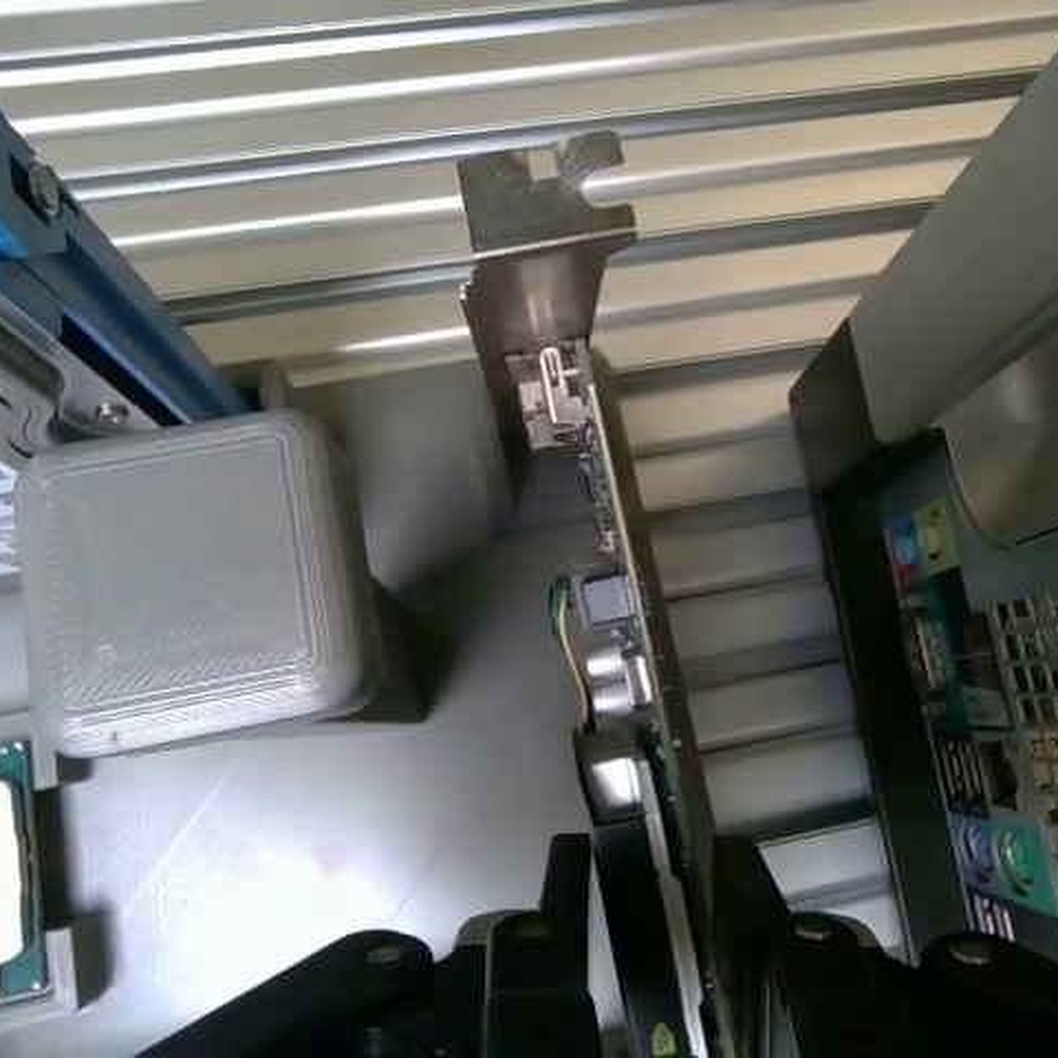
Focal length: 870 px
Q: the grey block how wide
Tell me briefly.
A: About 29 mm.
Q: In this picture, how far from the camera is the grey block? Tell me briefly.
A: 75 mm from the camera.
